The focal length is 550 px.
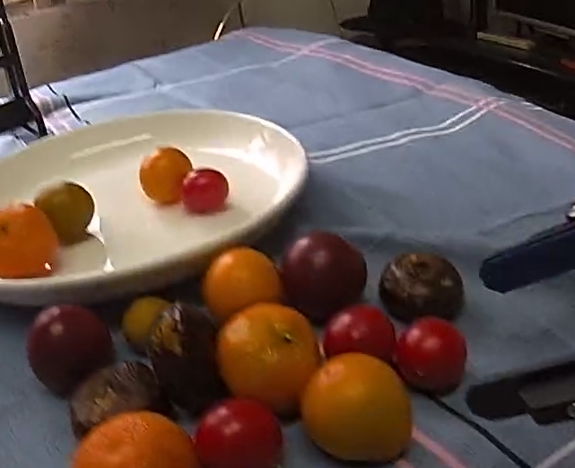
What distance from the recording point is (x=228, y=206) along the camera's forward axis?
0.356m

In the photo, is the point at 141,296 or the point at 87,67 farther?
the point at 87,67

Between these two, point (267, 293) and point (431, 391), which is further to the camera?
point (267, 293)

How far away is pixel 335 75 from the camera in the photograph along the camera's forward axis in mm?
633

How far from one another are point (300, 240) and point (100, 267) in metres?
0.120

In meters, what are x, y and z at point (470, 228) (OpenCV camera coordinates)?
(0.114, -0.008, 0.334)

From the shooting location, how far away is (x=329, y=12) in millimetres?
1472

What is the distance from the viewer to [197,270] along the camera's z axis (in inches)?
10.61

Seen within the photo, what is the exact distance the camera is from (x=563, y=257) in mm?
203

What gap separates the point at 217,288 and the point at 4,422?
11.4 cm

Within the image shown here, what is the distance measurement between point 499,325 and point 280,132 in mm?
209

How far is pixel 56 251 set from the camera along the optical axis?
298 mm

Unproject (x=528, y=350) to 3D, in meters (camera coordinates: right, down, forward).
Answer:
(0.115, 0.048, 0.238)

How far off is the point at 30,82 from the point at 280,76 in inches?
30.16

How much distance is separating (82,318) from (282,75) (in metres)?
0.495

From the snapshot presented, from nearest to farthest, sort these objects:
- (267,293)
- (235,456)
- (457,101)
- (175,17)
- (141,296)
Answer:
(235,456)
(267,293)
(141,296)
(457,101)
(175,17)

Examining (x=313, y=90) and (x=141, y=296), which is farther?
(x=313, y=90)

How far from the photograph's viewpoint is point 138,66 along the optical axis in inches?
30.17

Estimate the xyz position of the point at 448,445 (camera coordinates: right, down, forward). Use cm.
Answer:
(6.3, 7.6, 19.2)

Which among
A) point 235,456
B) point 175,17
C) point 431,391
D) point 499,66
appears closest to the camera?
point 235,456

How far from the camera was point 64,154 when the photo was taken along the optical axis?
0.431 metres

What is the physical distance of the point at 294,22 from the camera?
141.9cm

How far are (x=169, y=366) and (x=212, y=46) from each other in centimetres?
72.9
